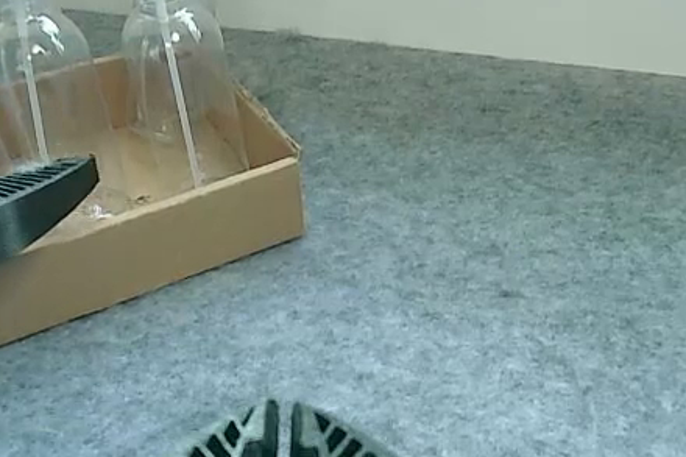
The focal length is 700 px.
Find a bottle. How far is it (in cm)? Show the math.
Pixel: (184, 111)
Edge pixels: (123, 54), (221, 36)
Size in pixels = √((221 - 123)² + (54 - 36)²) = 100 px
Physical size ≈ 4.1 cm
Distance = focal length × physical size / size in pixels = 700 × 4.1 / 100 = 28.7 cm
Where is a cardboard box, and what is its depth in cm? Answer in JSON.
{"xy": [81, 270], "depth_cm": 27.3}
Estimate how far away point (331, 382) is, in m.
0.254
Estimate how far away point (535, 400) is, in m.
0.242
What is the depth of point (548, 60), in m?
0.423
